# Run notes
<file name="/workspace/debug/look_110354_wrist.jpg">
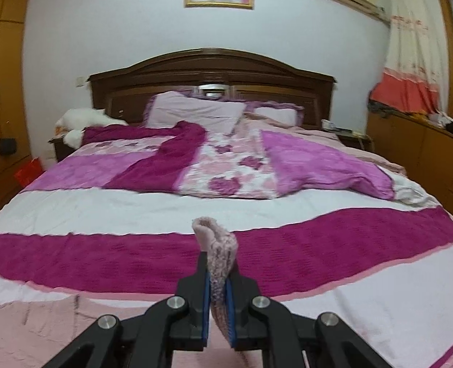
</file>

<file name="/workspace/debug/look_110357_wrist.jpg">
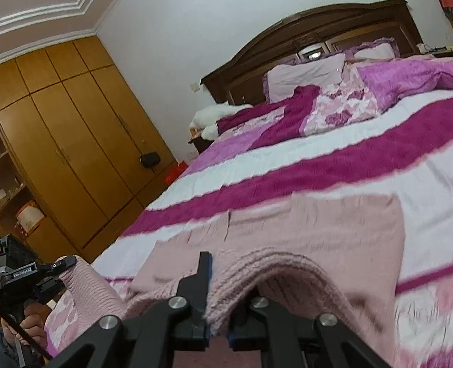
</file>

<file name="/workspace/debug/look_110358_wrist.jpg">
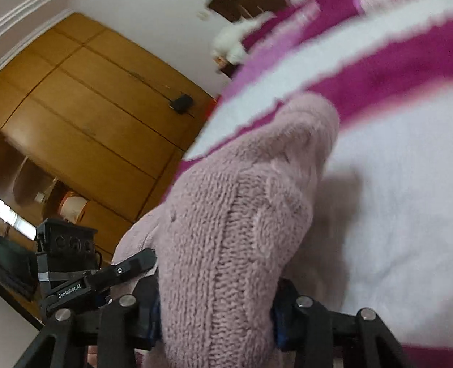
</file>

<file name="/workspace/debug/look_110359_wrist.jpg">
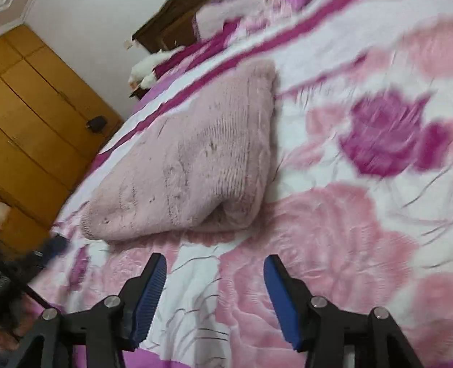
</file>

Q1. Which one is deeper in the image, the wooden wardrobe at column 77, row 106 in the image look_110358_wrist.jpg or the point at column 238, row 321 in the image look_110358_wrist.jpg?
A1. wooden wardrobe at column 77, row 106 in the image look_110358_wrist.jpg

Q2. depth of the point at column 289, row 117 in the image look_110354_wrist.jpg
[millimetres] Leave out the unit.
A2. 1566

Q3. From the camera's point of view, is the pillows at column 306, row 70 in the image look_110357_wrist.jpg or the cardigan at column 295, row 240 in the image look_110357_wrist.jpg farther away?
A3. pillows

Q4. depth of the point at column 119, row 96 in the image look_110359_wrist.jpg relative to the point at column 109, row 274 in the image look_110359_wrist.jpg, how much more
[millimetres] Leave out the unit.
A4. 2097

